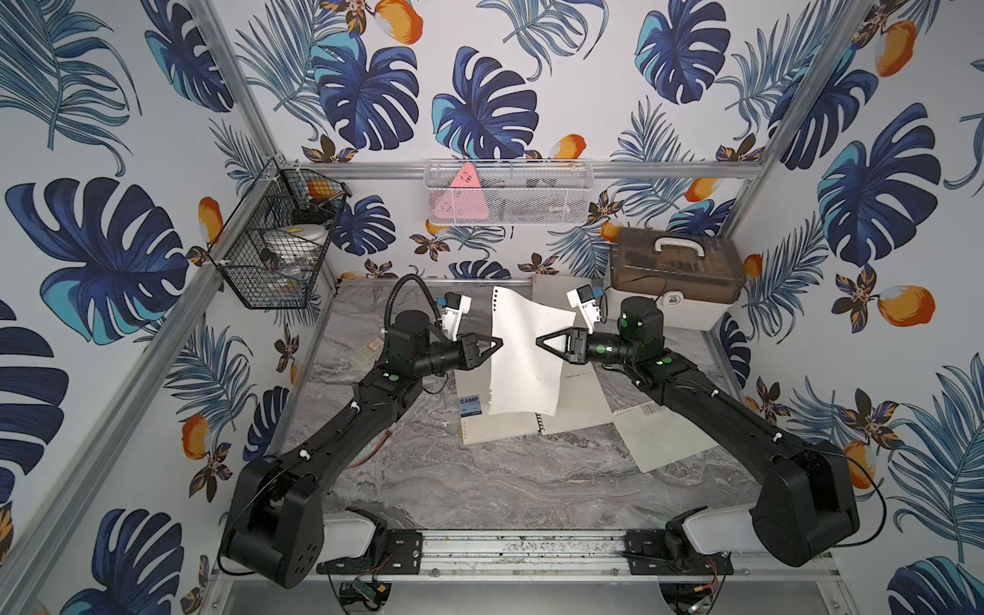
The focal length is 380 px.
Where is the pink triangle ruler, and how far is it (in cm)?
(453, 203), 89.2 cm
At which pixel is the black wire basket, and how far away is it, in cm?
(272, 252), 83.6 cm
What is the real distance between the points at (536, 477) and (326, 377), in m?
0.603
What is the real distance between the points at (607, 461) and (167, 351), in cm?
86.3
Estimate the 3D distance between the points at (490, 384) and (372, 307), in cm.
59.3
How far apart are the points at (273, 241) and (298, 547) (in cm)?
62.6
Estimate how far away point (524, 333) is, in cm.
77.2
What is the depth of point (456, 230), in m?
1.129
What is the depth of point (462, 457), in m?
0.886
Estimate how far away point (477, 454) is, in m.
0.892
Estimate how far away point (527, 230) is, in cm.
112.7
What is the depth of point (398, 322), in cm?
62.9
